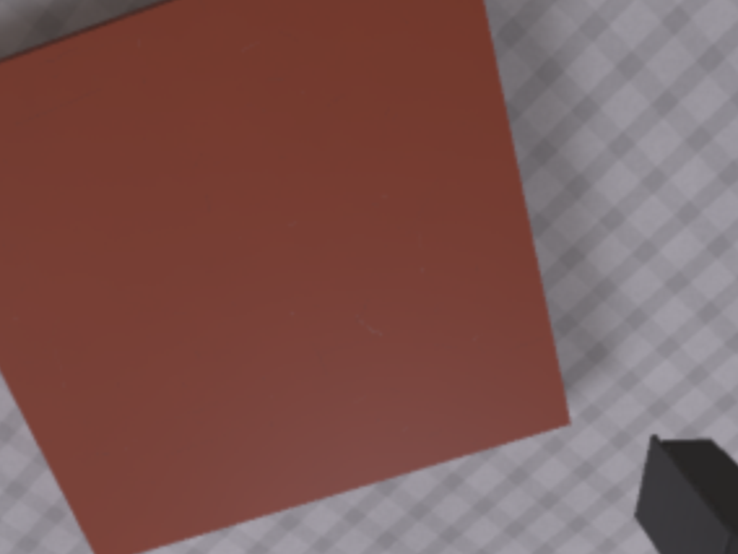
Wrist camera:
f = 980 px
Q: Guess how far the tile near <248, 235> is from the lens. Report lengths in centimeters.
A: ~16 cm
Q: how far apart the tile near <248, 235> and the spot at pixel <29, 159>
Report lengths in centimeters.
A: ~4 cm
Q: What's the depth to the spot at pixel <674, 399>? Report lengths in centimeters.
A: ~20 cm
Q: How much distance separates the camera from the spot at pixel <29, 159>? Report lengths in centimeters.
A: ~15 cm
